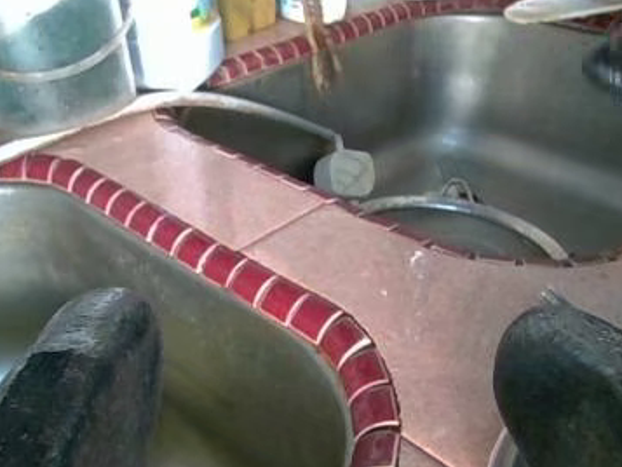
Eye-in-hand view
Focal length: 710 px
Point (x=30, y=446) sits 6.2 centimeters from the camera.
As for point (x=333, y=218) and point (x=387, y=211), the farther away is point (x=387, y=211).
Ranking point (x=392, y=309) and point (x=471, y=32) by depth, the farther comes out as point (x=471, y=32).
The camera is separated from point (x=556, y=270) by 31.8 centimeters.
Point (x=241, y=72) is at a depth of 55.8 centimeters.
